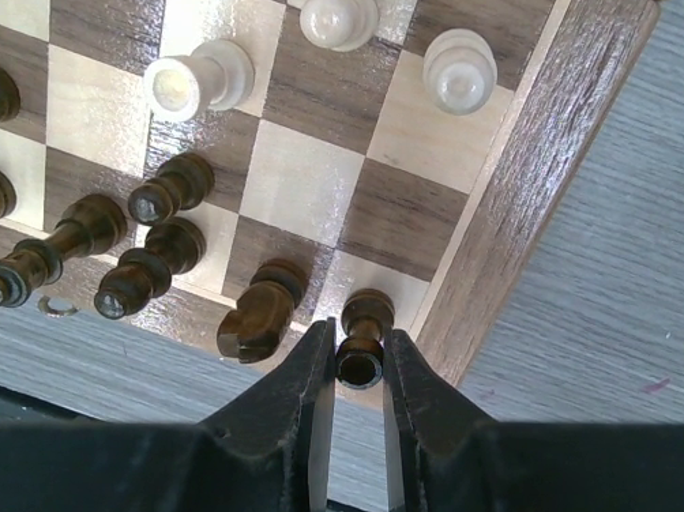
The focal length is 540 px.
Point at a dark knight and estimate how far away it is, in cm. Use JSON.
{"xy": [260, 315], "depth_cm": 14.0}
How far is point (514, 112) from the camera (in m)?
0.136
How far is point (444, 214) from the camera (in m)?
0.151
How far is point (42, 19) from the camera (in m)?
0.140
